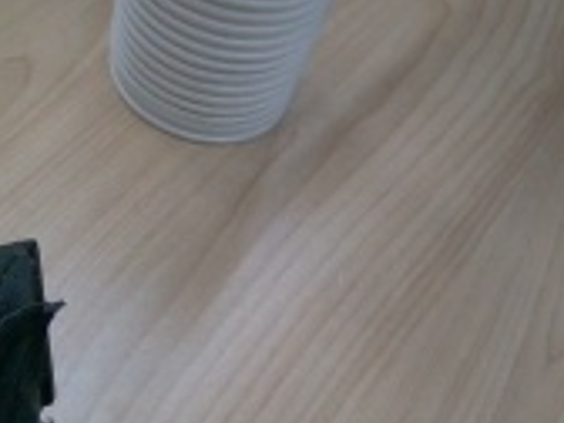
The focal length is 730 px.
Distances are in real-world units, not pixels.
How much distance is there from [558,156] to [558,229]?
42 millimetres

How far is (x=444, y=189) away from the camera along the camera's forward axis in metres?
0.295

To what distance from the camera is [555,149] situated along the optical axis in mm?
327

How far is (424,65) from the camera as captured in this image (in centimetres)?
33.5

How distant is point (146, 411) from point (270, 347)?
4.5 centimetres

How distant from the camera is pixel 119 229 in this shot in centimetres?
24.6

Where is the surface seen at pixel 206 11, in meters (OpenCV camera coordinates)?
(-0.023, -0.061, 0.230)

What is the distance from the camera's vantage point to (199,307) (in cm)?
23.7

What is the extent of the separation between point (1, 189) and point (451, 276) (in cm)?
16.1

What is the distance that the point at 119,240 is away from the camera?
0.799 ft

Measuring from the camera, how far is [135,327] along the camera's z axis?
0.745 feet

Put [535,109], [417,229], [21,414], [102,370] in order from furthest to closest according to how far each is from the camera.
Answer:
[535,109] → [417,229] → [102,370] → [21,414]

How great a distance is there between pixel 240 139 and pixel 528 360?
0.439 ft

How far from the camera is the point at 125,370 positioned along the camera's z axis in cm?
21.8

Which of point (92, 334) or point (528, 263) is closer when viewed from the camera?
point (92, 334)

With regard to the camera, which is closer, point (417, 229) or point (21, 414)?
point (21, 414)

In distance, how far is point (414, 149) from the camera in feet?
0.995

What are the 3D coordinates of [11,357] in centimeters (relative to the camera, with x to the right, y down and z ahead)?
(-2.9, 1.6, 7.7)

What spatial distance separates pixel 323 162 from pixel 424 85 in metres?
0.072

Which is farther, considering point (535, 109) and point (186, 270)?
point (535, 109)

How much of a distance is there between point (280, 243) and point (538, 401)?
106 millimetres

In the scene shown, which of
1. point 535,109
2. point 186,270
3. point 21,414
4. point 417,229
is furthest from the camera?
point 535,109

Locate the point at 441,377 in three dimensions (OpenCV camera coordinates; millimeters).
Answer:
(55, 57, 245)
